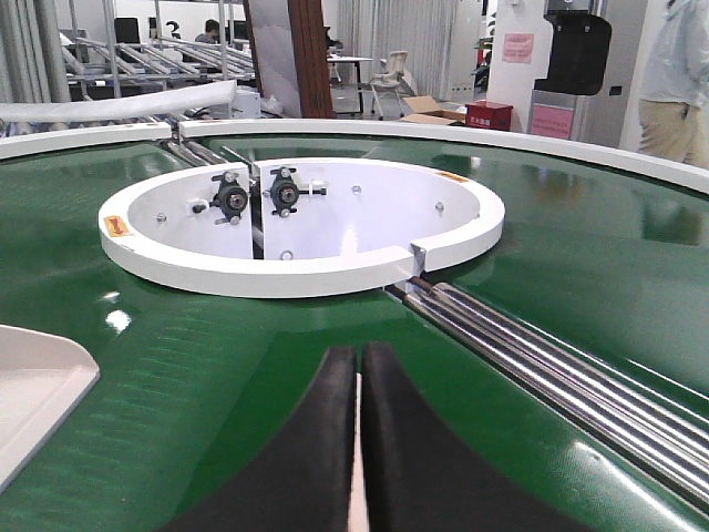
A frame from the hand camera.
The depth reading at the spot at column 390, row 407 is 8.9 cm.
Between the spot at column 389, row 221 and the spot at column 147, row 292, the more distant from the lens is the spot at column 389, row 221.
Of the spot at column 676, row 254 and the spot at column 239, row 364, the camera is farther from the spot at column 676, row 254.
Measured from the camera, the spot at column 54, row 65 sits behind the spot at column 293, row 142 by 76.6 cm.
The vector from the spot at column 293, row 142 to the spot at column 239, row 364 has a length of 112.7 cm.
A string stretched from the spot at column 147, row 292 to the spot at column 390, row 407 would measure 62.9 cm.
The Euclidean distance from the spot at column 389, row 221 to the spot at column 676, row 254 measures 52.8 cm.
